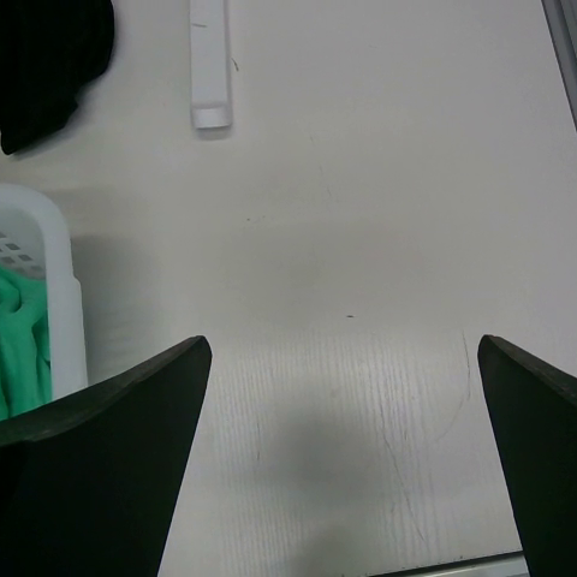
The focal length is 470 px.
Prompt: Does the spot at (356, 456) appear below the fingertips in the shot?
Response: yes

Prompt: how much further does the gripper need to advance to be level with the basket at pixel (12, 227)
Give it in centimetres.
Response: 12.6cm

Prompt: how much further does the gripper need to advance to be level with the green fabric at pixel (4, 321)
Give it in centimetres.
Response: 7.7cm

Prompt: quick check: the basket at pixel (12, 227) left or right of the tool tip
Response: left

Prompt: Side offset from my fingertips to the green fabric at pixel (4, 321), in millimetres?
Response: 196mm to the left

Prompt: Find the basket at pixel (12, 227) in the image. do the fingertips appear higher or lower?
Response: lower

